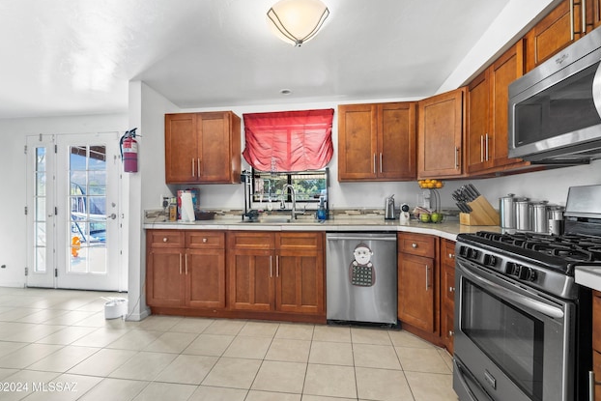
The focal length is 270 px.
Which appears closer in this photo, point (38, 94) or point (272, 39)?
point (272, 39)

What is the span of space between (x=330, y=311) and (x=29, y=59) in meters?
3.58

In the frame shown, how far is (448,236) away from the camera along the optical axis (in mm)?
2004

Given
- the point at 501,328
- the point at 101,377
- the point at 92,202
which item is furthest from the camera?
the point at 92,202

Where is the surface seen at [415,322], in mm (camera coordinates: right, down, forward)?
(1006, 1060, 2359)

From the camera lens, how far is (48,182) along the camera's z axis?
12.8ft

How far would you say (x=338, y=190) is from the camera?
3389mm

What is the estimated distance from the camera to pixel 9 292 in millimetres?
3794

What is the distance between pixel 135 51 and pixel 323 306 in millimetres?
2798

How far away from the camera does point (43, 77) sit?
279 cm

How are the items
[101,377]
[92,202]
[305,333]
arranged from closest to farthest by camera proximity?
1. [101,377]
2. [305,333]
3. [92,202]

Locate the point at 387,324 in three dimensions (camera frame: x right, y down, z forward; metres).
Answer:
(0.83, 1.17, 2.57)

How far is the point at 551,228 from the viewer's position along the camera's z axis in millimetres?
1669

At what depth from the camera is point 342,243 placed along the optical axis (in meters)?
2.58

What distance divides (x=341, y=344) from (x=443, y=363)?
2.50 ft

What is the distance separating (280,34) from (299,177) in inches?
72.6

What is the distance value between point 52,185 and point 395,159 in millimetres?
4684

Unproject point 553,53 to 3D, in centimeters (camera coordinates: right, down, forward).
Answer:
(133, -77, 142)

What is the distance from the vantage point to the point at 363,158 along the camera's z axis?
302cm

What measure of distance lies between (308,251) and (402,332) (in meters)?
1.13

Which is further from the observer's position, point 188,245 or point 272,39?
point 188,245

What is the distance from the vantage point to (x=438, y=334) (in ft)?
7.30

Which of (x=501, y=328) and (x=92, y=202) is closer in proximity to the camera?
(x=501, y=328)
